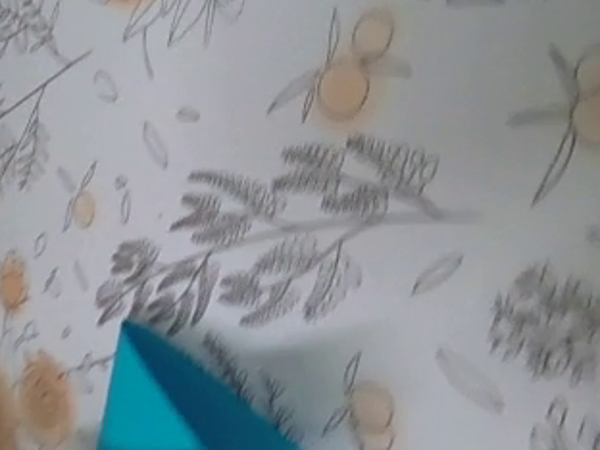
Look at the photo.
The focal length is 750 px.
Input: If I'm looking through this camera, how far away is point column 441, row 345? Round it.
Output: 5 inches.
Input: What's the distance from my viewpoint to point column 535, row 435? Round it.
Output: 5 inches.
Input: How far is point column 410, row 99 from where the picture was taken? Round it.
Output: 5 inches.
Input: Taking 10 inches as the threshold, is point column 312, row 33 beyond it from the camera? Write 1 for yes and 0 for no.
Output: 0
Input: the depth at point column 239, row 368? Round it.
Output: 7 inches.
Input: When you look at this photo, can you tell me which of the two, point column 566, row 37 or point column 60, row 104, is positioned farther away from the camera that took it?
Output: Point column 60, row 104.
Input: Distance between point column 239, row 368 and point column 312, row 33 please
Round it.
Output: 3 inches.
